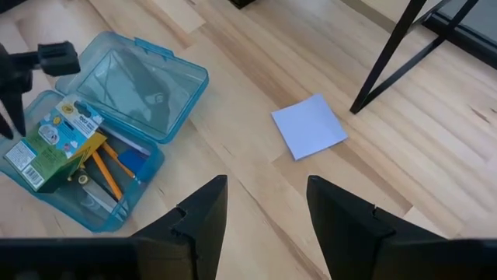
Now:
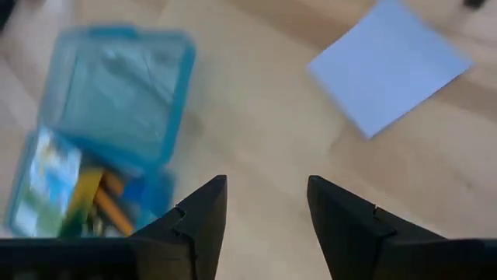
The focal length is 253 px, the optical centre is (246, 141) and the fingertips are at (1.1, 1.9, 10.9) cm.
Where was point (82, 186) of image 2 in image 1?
[89, 143]
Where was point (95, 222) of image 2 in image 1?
[82, 176]
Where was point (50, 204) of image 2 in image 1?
[54, 149]
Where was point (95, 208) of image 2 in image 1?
[86, 165]
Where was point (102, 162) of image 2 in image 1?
[106, 131]
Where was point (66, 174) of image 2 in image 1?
[81, 131]
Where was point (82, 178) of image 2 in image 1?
[93, 137]
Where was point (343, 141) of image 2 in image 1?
[282, 159]
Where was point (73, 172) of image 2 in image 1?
[89, 131]
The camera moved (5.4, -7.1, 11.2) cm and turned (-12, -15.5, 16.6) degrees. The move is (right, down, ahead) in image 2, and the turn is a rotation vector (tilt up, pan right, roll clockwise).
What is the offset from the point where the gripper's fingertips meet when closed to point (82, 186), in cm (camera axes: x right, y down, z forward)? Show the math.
Match in image 1: (89, 143)
Lens distortion: small
Without the rotation = (89, 143) rotated by (12, 15.5, -16.6) degrees = (170, 124)
Disparity in x = 170 − 82 = 88 px
Pixels from centre = 170 − 246 = -76 px
Depth = (focal length × move right − pixels from centre × move ahead) / disparity = (253 × 5.4 − (-76) × 11.2) / 88 = (1366.2 − (-851.2)) / 88 = 2217.4 / 88 = 25.2 cm
Right of the camera ≈ -16.5 cm
Down from the camera ≈ 4.5 cm
Offset = (right, down, depth) − fingertips = (-16.5, 4.5, 25.2) − (1.1, 1.9, 10.9) = (-17.6, 2.6, 14.3) cm
Between the fingers? no
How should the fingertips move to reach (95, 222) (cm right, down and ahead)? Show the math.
Match in image 1: (82, 176)
Lens distortion: small
Without the rotation = (82, 176) rotated by (12, 15.5, -16.6) degrees = (175, 152)
Disparity in x = 175 − 95 = 80 px
Pixels from centre = 175 − 246 = -71 px
Depth = (focal length × move right − pixels from centre × move ahead) / disparity = (253 × 5.4 − (-71) × 11.2) / 80 = (1366.2 − (-795.2)) / 80 = 2161.4 / 80 = 27.0 cm
Right of the camera ≈ -16.2 cm
Down from the camera ≈ 8.8 cm
Offset = (right, down, depth) − fingertips = (-16.2, 8.8, 27.0) − (1.1, 1.9, 10.9) = (-17.3, 6.9, 16.1) cm
Between the fingers? no
